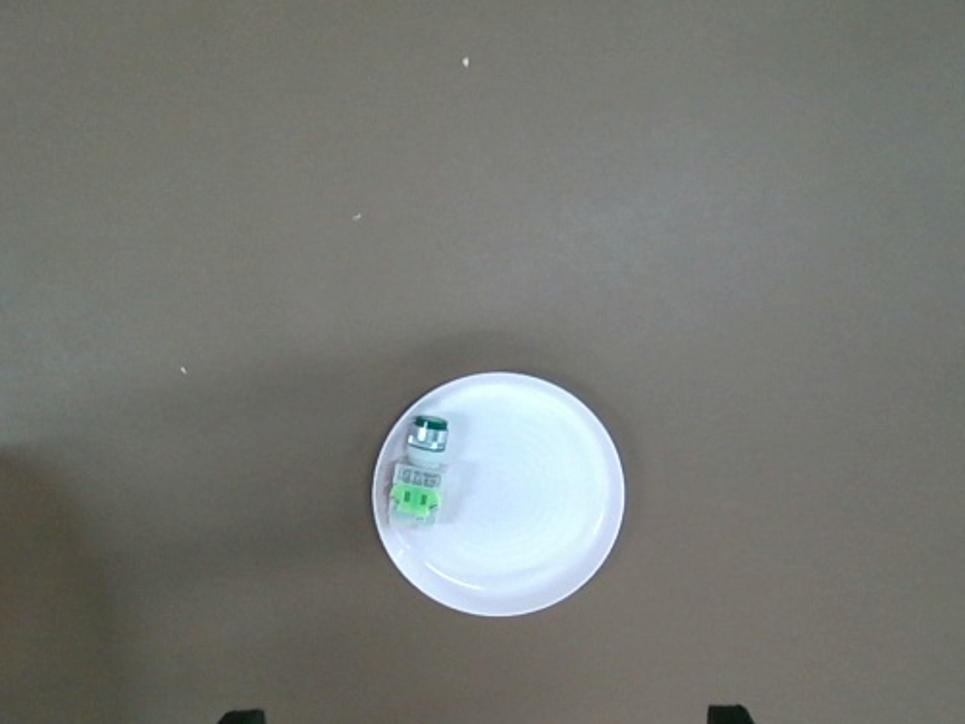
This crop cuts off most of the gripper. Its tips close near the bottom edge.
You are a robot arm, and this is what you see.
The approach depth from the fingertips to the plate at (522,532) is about 404 mm.
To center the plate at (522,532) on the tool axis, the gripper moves 3 mm to the right and 50 mm down.
